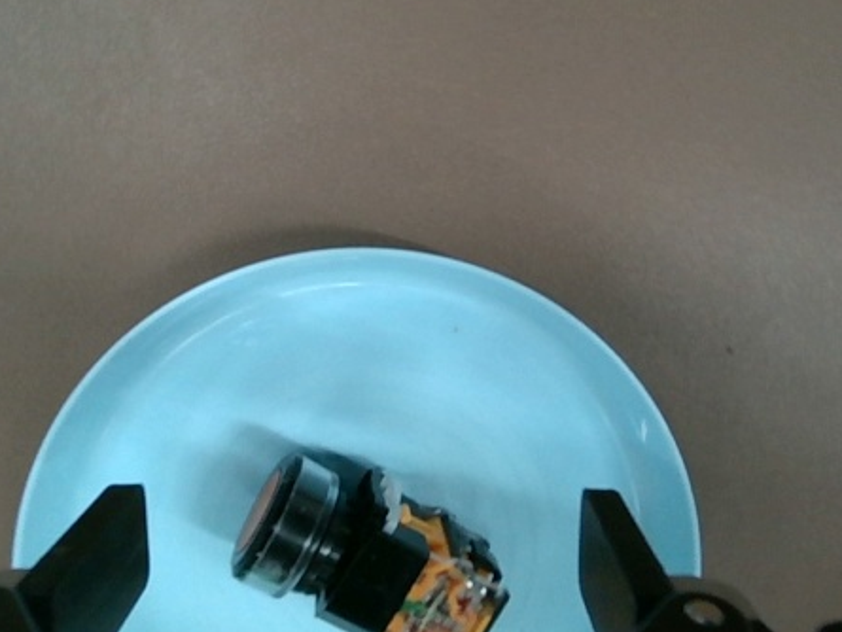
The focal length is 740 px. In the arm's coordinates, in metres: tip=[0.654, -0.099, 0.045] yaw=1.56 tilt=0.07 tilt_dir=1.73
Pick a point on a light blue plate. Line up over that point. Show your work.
Light blue plate: at (417, 364)
Spot straight below the gripper: (362, 452)
Error right in the picture ≈ 0.016 m
Error up in the picture ≈ 0.026 m
Picture right, in the arm's axes = (cos(yaw), sin(yaw)) = (cos(1.56), sin(1.56)) = (0.011, 1.000)
Picture up, in the arm's axes = (-sin(yaw), cos(yaw)) = (-1.000, 0.011)
Move = error right × picture right + error up × picture up = 0.016 × (0.011, 1.000) + 0.026 × (-1.000, 0.011) = (-0.026, 0.016) m
Target = tip + move = (0.654, -0.099) + (-0.026, 0.016) = (0.628, -0.083) m
Distance to move = √((-0.026)² + 0.016²) = 0.031 m
Lined up already (within 0.02 m)? 0.031 ≥ 0.02, so no
